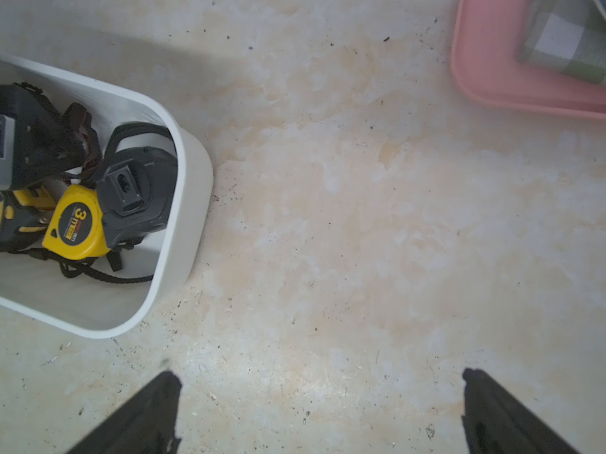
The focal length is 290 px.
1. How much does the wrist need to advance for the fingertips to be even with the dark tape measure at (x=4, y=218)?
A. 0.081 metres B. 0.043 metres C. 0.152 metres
C.
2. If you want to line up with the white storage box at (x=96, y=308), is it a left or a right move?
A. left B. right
A.
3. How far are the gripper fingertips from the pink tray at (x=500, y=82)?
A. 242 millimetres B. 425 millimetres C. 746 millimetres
A.
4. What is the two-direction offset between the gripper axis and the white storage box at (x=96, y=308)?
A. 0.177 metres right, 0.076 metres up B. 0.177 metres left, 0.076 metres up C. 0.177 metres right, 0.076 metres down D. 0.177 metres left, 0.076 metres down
D.
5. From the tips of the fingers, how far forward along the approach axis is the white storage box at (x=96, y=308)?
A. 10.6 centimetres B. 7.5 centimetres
A.
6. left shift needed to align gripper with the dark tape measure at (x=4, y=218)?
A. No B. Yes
B.
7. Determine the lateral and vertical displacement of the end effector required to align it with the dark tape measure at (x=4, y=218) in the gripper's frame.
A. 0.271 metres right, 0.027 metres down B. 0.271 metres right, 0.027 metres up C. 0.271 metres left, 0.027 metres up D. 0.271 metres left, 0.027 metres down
D.
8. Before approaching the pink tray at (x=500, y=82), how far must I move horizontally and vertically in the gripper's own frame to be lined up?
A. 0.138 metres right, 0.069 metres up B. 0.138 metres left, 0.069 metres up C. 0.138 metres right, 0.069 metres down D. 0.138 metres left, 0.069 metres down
A.
